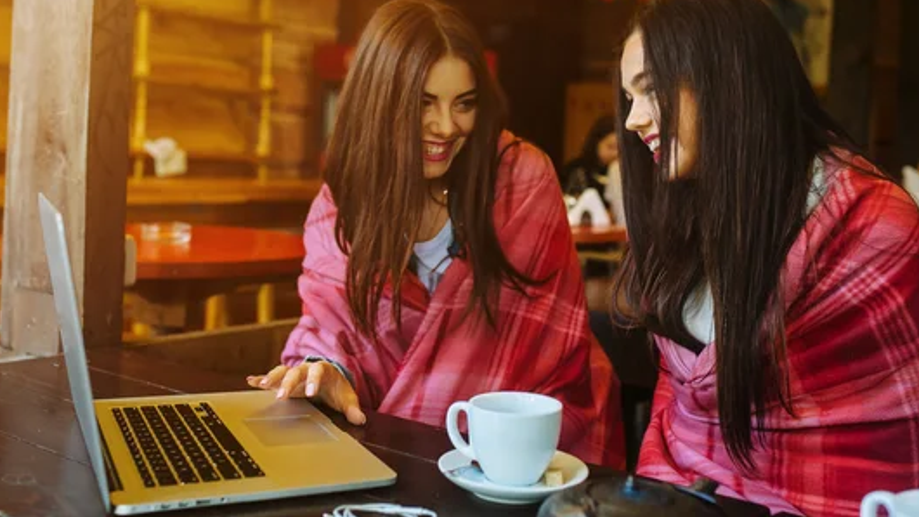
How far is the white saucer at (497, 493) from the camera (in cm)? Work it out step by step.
Endpoints: (438, 470), (589, 473)
True span ~ 16.1 cm
Span in pixels = sqrt((589 - 438)**2 + (473 - 470)**2) = 151 px
Focal length ~ 920 px
Depth = focal length * true span / span in pixels = 920 * 16.1 / 151 = 98.1 cm
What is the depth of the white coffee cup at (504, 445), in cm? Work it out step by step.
Endpoints: (445, 427), (561, 427)
True span ~ 11.8 cm
Span in pixels = 561 - 445 = 116 px
Depth = focal length * true span / span in pixels = 920 * 11.8 / 116 = 93.6 cm
